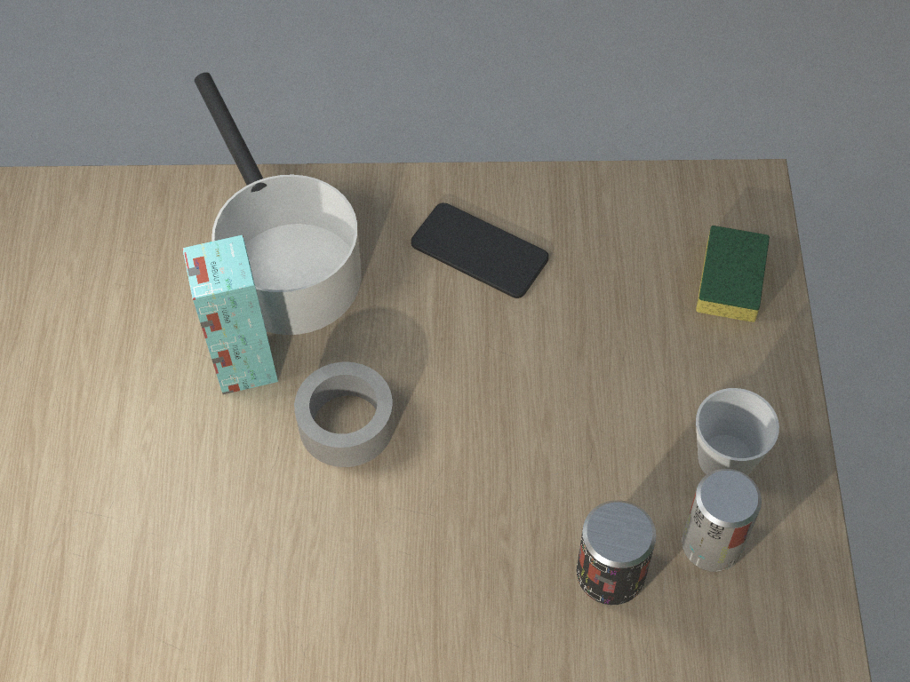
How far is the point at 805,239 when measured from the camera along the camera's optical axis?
252.0 cm

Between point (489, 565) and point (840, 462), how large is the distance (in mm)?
986

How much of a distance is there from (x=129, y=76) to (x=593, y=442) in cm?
156.1

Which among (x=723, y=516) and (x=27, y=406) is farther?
(x=27, y=406)

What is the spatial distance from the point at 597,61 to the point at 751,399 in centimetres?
138.5

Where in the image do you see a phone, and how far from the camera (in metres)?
[480,249], 1.708 metres

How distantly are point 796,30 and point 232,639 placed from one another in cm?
187.3

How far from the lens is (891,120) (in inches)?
104.92

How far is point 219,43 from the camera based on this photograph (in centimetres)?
279.6

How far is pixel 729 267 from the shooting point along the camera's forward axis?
165.9 cm

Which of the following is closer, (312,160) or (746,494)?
(746,494)

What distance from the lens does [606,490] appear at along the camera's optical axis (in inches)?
60.72

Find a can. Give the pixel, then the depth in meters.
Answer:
[615, 551], 1.385 meters

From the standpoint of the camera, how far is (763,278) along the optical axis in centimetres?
165.1

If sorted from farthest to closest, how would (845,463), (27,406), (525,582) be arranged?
(845,463)
(27,406)
(525,582)

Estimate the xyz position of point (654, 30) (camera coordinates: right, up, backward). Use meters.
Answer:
(0.402, 0.626, -2.797)

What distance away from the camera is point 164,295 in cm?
168.9

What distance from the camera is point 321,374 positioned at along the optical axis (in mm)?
1571

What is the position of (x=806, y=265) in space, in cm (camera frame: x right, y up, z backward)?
(63.0, 13.6, -249.0)
